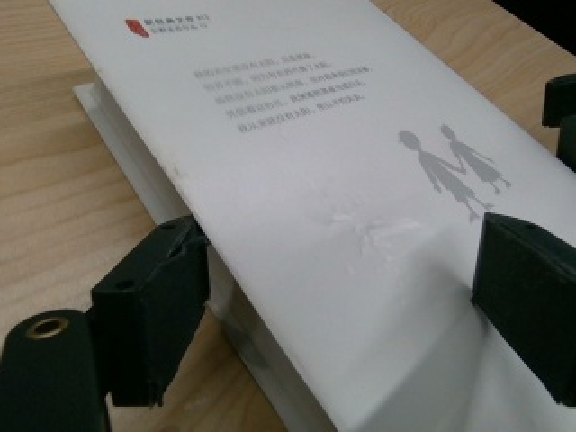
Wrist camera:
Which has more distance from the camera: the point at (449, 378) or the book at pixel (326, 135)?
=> book at pixel (326, 135)
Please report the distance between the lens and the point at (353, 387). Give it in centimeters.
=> 7.4
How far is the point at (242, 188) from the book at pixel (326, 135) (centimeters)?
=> 3.4
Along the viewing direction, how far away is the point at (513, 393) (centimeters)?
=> 8.3
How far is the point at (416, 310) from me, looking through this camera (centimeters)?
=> 8.7
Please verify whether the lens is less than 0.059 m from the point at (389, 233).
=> no
